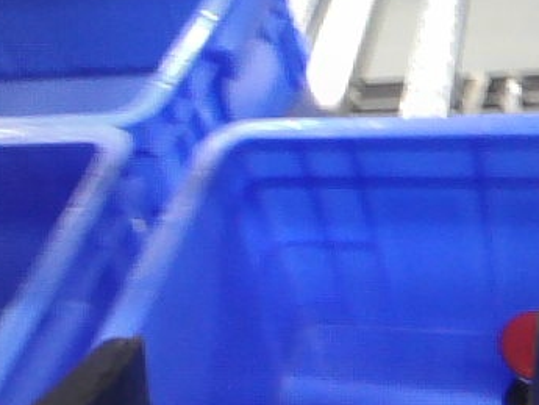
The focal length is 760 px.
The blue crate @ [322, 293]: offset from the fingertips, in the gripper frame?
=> Left: 0.3 centimeters, down: 16.5 centimeters, forward: 32.2 centimeters.
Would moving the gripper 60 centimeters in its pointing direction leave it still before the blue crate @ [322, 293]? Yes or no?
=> No.
